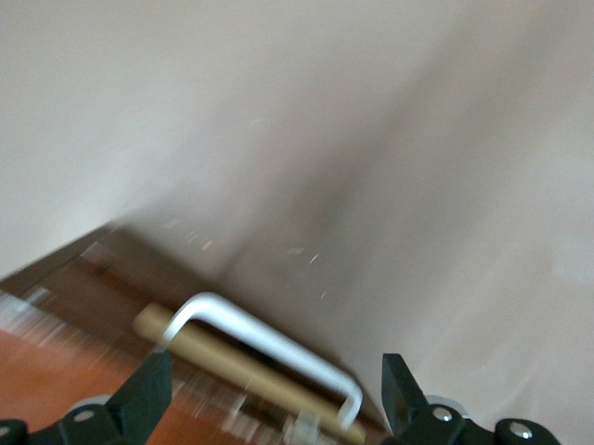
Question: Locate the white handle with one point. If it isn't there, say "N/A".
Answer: 270,344

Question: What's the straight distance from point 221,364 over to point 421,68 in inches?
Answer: 15.2 in

